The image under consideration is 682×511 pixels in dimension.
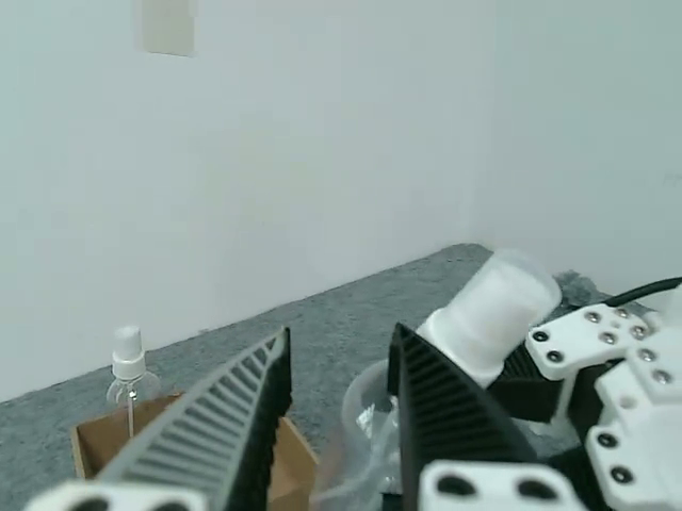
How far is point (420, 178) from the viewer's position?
776 mm

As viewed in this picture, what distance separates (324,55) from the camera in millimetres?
608

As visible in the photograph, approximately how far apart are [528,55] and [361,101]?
26.9 cm

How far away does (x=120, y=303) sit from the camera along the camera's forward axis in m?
0.571

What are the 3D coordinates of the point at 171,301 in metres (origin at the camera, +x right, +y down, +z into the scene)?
(-0.210, 0.051, 0.602)

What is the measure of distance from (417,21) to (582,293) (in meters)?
0.445

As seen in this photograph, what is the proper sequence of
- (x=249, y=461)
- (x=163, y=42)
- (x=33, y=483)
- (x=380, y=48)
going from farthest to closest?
(x=380, y=48) > (x=163, y=42) > (x=33, y=483) > (x=249, y=461)

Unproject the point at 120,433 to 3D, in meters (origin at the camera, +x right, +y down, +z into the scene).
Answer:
(-0.181, 0.143, 0.400)

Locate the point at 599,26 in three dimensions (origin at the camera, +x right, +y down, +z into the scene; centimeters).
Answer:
(34.1, -30.8, 63.1)

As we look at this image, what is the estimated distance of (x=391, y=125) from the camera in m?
0.703

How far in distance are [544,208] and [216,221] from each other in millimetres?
516

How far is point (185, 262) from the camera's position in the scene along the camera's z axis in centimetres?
60.3

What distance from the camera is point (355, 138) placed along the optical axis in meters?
0.677

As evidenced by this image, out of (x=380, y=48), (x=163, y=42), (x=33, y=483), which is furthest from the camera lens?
(x=380, y=48)

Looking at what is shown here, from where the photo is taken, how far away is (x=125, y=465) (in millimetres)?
78

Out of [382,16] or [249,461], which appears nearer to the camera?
[249,461]

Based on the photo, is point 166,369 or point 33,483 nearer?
point 33,483

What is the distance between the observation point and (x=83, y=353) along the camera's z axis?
20.44 inches

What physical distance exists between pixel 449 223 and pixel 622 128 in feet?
0.990

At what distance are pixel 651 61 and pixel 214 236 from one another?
0.600m

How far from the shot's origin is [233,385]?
101 mm

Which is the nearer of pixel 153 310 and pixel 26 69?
pixel 26 69

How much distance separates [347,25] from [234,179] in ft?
0.794
